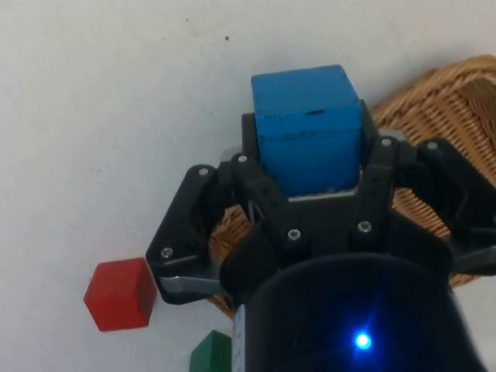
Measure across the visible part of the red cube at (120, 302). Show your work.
Real size ~ 6.7 cm
Opposite edges: (115, 261), (124, 329)
Size in pixels = sqrt((124 - 115)**2 + (329 - 261)**2) = 69 px
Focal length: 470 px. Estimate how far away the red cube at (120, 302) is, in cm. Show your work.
Distance = focal length * real size / size in pixels = 470 * 6.7 / 69 = 45.6 cm
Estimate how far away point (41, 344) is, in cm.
55.6
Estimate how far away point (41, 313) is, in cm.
52.6
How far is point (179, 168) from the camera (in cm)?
41.9
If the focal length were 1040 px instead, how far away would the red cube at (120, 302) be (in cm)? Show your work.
Distance = focal length * real size / size in pixels = 1040 * 6.7 / 69 = 101.0 cm
